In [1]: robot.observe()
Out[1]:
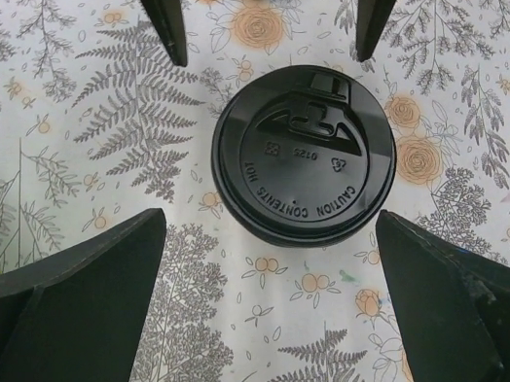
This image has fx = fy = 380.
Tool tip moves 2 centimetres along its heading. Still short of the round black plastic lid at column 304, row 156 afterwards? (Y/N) Y
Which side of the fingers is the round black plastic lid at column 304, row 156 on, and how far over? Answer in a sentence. My estimate is 1.5 centimetres right.
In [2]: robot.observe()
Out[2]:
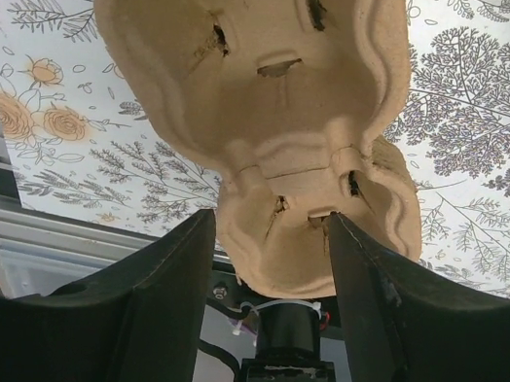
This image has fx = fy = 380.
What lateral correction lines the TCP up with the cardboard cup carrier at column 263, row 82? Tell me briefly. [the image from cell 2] Best guess: 0.5 centimetres left.
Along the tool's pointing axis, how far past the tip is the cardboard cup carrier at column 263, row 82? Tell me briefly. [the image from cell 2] 6.9 centimetres or so.
